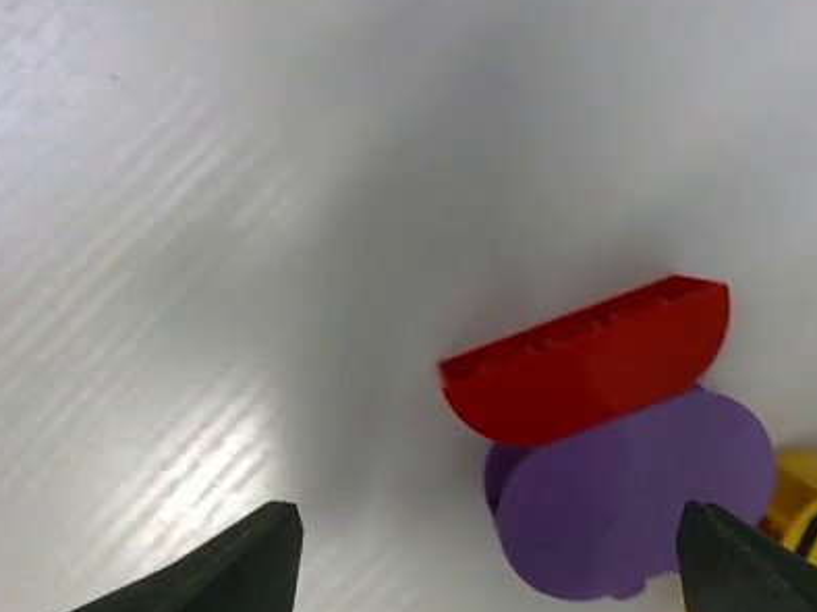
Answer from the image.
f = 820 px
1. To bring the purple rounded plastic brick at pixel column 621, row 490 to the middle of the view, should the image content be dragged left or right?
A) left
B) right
A)
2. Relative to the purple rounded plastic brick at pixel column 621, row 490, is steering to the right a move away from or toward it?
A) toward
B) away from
A)
